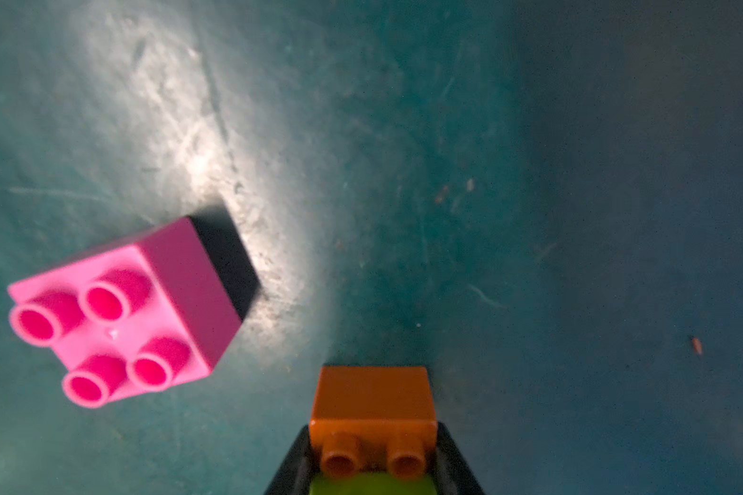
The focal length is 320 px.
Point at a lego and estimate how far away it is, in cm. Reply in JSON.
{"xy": [134, 316], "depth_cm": 6.7}
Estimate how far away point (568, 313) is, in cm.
8.8
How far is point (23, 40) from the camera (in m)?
0.07
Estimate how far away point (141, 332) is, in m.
0.07
